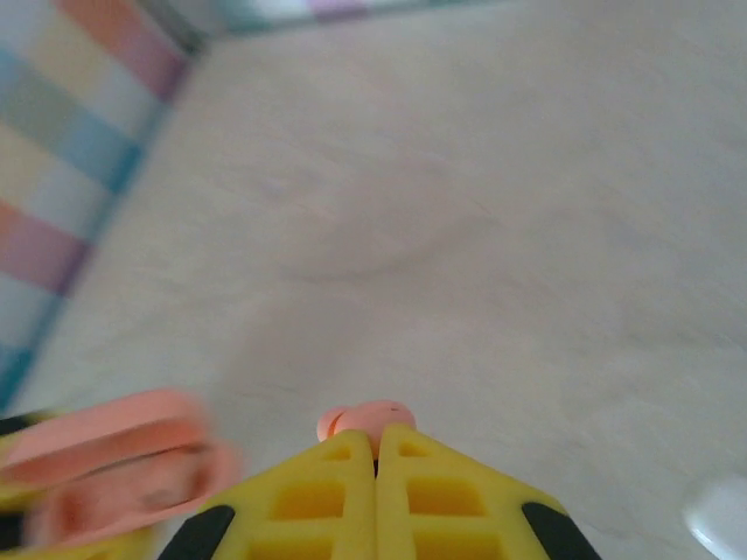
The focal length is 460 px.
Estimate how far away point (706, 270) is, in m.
0.31
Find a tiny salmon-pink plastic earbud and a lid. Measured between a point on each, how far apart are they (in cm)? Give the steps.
Tiny salmon-pink plastic earbud: pixel (371, 417), depth ≈ 9.6 cm
Lid: pixel (74, 443), depth ≈ 12.9 cm
Offset in the image plane ≈ 8.6 cm
Depth offset = 12.9 - 9.6 = 3.3 cm
Straight-line distance = √(offset in the image plane² + depth offset²) = √(8.6² + 3.3²) = 9.2 cm
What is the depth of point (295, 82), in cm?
58.7
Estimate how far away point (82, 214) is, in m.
0.68
